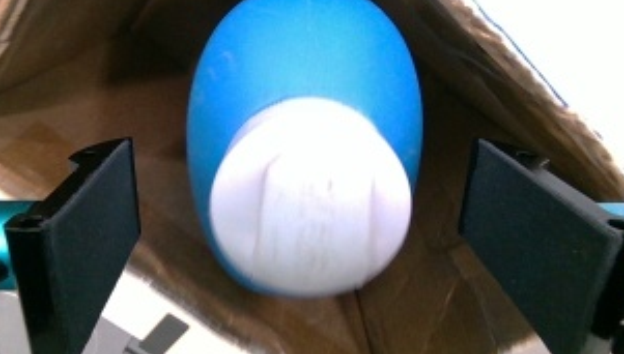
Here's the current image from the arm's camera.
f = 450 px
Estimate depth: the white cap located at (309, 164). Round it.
The camera sees the white cap located at (309, 164) at a depth of 6 centimetres.

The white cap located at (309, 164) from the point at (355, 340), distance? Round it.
The straight-line distance between the white cap located at (309, 164) and the point at (355, 340) is 12 centimetres.

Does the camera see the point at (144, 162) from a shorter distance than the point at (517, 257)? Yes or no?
No

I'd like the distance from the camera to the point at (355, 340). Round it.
From where the picture was taken, the point at (355, 340) is about 17 centimetres away.

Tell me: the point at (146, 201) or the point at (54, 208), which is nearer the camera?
Between the point at (146, 201) and the point at (54, 208), the one closer to the camera is the point at (54, 208).

